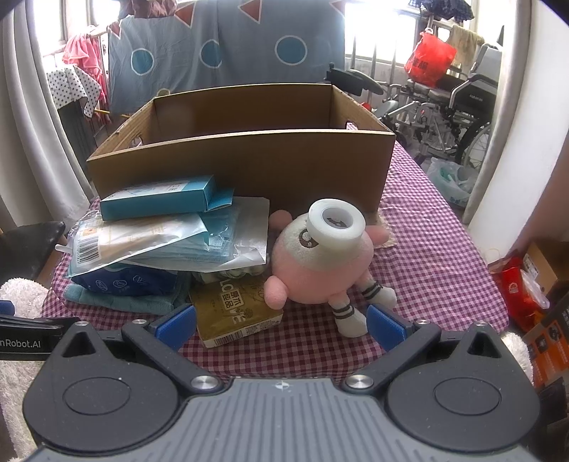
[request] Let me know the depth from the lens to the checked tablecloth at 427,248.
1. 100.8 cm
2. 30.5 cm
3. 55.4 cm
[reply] 2.
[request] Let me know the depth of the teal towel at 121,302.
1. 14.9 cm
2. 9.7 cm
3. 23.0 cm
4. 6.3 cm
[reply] 3.
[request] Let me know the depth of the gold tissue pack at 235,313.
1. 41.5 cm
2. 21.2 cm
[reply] 2.
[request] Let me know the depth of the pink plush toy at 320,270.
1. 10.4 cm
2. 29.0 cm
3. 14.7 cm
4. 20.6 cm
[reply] 4.
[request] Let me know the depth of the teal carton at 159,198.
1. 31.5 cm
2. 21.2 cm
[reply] 2.
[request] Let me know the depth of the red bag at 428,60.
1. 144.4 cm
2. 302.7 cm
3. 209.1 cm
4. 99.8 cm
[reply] 4.
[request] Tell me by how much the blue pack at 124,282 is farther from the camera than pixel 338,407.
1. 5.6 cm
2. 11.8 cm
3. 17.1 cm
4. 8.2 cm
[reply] 3.
